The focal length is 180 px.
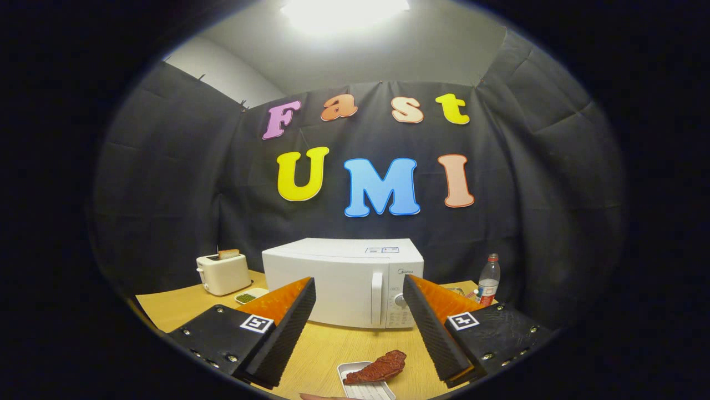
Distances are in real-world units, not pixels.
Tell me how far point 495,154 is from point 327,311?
1037 mm

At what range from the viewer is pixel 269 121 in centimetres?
98.1

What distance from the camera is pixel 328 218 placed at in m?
0.831

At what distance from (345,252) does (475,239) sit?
62.7 centimetres

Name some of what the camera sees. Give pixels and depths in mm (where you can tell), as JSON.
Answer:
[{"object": "white microwave", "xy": [333, 280], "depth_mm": 362}, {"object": "white toaster", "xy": [223, 273], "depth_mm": 484}, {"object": "small white tray", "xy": [363, 386]}, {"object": "wooden table", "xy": [177, 305]}, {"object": "clear bottle", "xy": [488, 280]}]

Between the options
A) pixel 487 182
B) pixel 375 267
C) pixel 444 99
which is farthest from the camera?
pixel 444 99

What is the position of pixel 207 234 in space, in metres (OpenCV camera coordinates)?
(-0.912, 0.185, 0.788)

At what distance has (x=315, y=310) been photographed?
1.230 feet

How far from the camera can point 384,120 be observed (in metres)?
0.866

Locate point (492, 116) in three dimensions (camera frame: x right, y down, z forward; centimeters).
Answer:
(75.8, -59.5, 71.1)

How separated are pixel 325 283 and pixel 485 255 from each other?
2.408 feet

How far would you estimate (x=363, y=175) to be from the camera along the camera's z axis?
832mm

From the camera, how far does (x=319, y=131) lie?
915 millimetres

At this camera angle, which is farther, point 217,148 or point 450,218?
point 217,148

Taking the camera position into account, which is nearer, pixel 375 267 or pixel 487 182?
pixel 375 267

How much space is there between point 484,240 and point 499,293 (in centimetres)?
35.6

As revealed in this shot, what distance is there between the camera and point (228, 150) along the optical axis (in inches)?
36.61

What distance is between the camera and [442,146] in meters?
0.801
